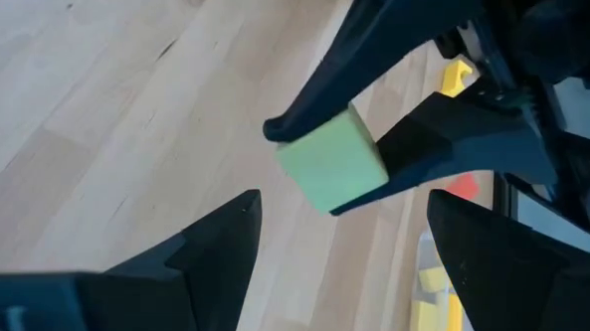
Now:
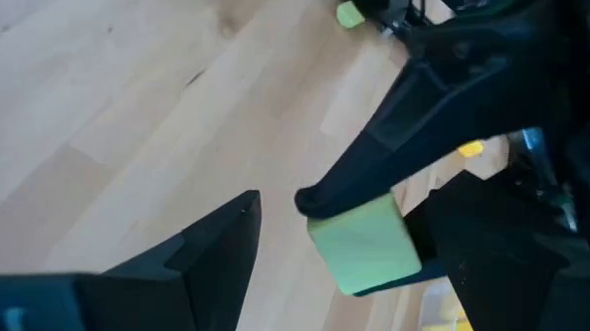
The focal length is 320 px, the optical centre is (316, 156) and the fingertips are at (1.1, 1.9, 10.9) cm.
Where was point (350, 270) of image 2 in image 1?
[322, 188]
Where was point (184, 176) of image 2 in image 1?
[167, 149]
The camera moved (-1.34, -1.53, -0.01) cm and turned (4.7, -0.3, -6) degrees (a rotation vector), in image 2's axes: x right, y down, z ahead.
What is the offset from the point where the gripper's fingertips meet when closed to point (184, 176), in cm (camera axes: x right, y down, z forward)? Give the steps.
In image 1: (167, 149)
Lens distortion: small
With the camera's turn undone = (167, 149) rotated by (-4.7, 0.3, 6) degrees = (169, 160)
Shift in y = 160 - 176 = -16 px
Pixels from centre = 160 - 156 = 4 px
Depth = (focal length × move down - pixels from centre × move ahead) / shift = (320 × (-1.53) - 4 × (-0.01)) / (-16) = (-489.6 - (-0.04)) / (-16) = -489.56 / (-16) = 30.6 cm
Right of the camera = (x - centre x) × depth / focal length = (184 - 316) × 30.6 / 320 = -12.6 cm
Down from the camera = (y - centre y) × depth / focal length = (176 - 156) × 30.6 / 320 = 1.9 cm
Offset = (right, down, depth) - fingertips = (-12.6, 1.9, 30.6) - (1.1, 1.9, 10.9) = (-13.7, 0.0, 19.7) cm
If I closed now, would that point be between the fingertips? no
